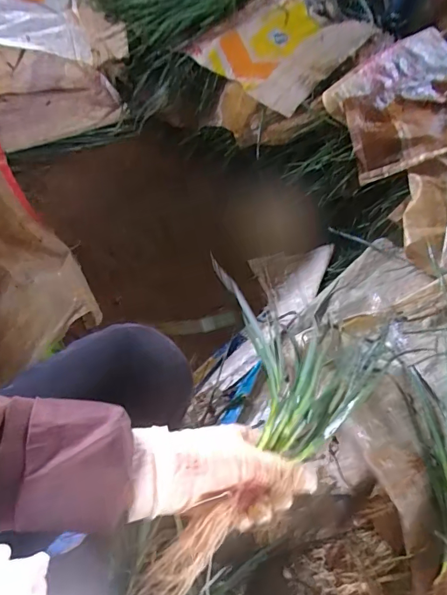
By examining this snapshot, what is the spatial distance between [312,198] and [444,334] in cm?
50.6

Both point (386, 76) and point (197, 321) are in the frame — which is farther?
point (386, 76)

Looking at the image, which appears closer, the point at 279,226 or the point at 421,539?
the point at 421,539

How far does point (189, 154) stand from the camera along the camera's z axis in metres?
1.12

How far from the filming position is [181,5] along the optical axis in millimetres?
1253

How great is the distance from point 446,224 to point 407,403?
41.5cm

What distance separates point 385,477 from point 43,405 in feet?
1.21

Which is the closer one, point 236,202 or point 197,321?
point 197,321

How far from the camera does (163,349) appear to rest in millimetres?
407

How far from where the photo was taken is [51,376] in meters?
0.40

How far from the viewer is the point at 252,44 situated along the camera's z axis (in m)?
1.10

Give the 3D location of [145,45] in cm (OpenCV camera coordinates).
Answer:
(-21.7, -69.7, 116.0)

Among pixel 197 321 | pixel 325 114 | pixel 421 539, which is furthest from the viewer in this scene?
pixel 325 114

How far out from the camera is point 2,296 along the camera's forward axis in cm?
85.3

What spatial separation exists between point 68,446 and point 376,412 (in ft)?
1.28

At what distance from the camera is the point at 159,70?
1165mm

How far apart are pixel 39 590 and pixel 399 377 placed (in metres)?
0.48

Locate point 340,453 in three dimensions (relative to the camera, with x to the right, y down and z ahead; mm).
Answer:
(154, 205, 560)

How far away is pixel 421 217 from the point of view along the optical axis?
0.83 m

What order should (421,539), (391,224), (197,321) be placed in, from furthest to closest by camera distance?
(391,224), (197,321), (421,539)

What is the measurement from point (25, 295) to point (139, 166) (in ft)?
1.62

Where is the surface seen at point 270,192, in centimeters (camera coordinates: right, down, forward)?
(12.1, -27.3, 109.5)

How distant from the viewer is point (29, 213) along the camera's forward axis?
38.36 inches
